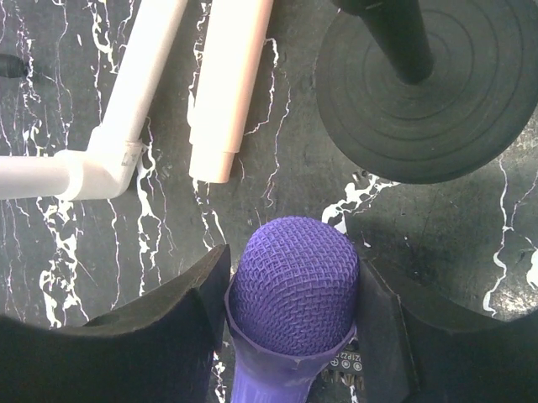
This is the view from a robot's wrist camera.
**Question:** If the items were listed from top to bottom as they appear in the image, would the purple microphone at (290, 297) come after the beige microphone at (238, 23)?
1: yes
2: no
**Answer:** 1: yes

**Question:** If you read the image row by row starting at the bottom edge, which of the purple microphone at (290, 297) or the beige microphone at (238, 23) comes up first?
1: the beige microphone
2: the purple microphone
**Answer:** 2: the purple microphone

